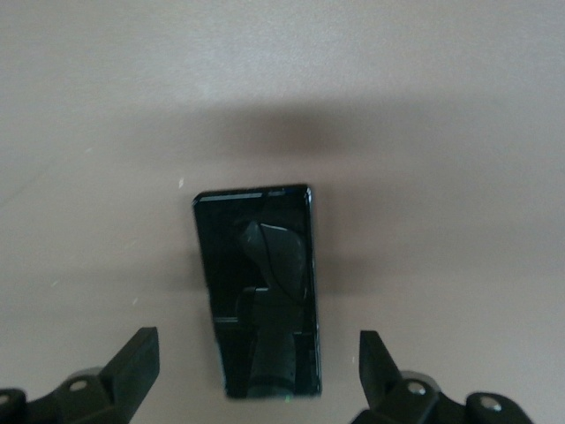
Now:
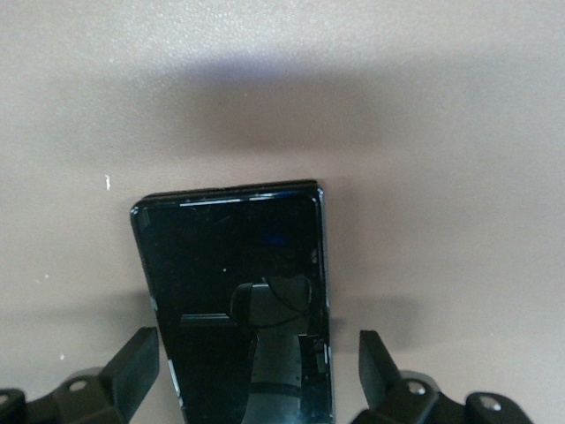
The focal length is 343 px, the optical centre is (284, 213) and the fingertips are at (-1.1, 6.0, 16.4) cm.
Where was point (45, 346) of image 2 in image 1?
[123, 293]
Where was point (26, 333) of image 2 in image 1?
[113, 282]
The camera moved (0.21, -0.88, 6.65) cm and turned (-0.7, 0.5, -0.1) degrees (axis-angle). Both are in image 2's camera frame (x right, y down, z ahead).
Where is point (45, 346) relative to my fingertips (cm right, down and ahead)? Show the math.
Match in image 1: (123, 293)
Lens distortion: small
Without the rotation = (123, 293) rotated by (0.7, -0.5, 0.1) degrees = (120, 289)
Disparity in x = 120 - 45 = 75 px
Pixels from centre = 120 - 284 = -164 px
Depth = (focal length * move right - pixels from centre * move ahead) / disparity = (343 * 0.21 - (-164) * 6.65) / 75 = (72.03 - (-1090.6)) / 75 = 1162.63 / 75 = 15.5 cm
Right of the camera ≈ -11.0 cm
Down from the camera ≈ 6.1 cm
From the fingertips = (right, down, depth) - fingertips = (-11.0, 6.1, 15.5) - (-1.1, 6.0, 16.4) = (-9.9, 0.1, -0.9) cm
Between the fingers? no
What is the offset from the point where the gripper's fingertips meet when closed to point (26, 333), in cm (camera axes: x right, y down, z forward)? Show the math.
Match in image 1: (113, 282)
Lens distortion: small
Without the rotation = (113, 282) rotated by (0.7, -0.5, 0.1) degrees = (110, 278)
Disparity in x = 110 - 26 = 84 px
Pixels from centre = 110 - 284 = -174 px
Depth = (focal length * move right - pixels from centre * move ahead) / disparity = (343 * 0.21 - (-174) * 6.65) / 84 = (72.03 - (-1157.1)) / 84 = 1229.13 / 84 = 14.6 cm
Right of the camera = (x - centre x) * depth / focal length = (26 - 284) * 14.6 / 343 = -11.0 cm
Down from the camera = (y - centre y) * depth / focal length = (333 - 213) * 14.6 / 343 = 5.1 cm
From the fingertips = (right, down, depth) - fingertips = (-11.0, 5.1, 14.6) - (-1.1, 6.0, 16.4) = (-9.9, -0.9, -1.8) cm
Between the fingers? no
